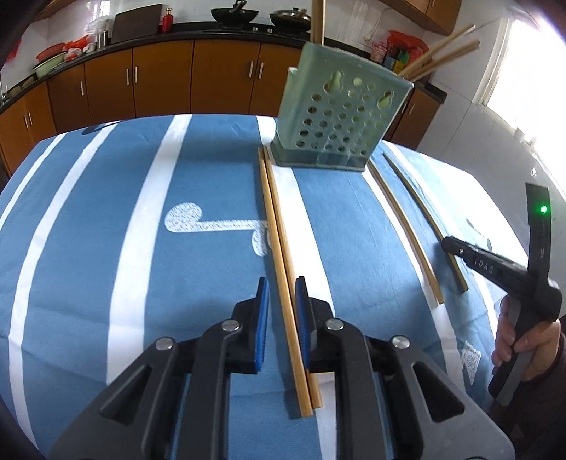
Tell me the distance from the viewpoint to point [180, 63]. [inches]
roughly 33.3 inches

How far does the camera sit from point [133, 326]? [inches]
roughly 4.2 inches

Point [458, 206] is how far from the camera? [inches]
roughly 12.5 inches

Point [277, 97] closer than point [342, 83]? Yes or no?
no

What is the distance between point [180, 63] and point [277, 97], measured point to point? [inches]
roughly 25.2 inches

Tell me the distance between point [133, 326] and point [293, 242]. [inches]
roughly 5.4 inches

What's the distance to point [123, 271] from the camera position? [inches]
roughly 4.9 inches

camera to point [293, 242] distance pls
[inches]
roughly 6.9 inches

